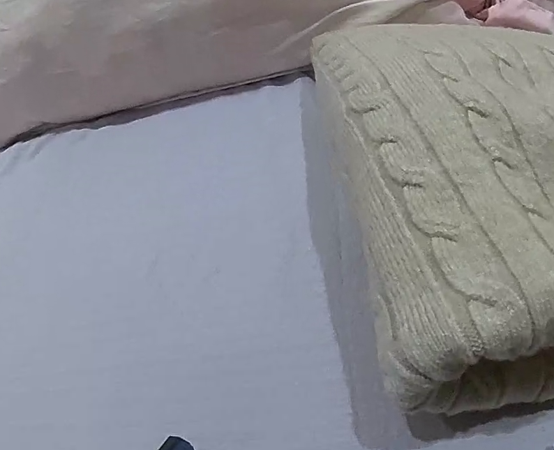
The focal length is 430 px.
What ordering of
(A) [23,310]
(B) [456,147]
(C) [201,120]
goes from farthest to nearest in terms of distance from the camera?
(C) [201,120] → (A) [23,310] → (B) [456,147]

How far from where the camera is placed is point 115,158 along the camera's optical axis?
0.866 ft

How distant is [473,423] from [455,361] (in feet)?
0.142

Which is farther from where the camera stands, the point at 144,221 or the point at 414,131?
the point at 144,221

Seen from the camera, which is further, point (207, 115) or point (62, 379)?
point (207, 115)

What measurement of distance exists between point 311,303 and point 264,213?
56 millimetres

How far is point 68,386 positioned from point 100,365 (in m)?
0.017

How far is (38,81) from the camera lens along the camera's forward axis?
29.0cm

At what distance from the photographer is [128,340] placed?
0.511 feet

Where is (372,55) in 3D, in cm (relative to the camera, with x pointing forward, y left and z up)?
(15.2, -3.2, 6.5)

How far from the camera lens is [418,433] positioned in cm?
10.9

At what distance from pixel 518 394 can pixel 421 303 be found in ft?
0.150

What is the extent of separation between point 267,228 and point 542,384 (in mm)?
125

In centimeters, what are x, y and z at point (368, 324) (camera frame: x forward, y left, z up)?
(14.2, -3.1, -3.4)

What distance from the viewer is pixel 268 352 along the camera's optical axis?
0.140 metres

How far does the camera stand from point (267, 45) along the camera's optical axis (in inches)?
10.67

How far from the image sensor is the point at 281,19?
0.258 metres

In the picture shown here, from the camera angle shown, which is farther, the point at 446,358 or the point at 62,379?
the point at 62,379

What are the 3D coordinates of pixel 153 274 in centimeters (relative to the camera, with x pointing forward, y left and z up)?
(17.9, 5.3, -1.9)

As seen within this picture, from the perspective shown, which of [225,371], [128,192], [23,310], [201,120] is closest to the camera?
[225,371]

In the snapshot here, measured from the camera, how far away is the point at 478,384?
0.322 feet

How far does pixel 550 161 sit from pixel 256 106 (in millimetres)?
201

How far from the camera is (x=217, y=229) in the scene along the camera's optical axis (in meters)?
0.192
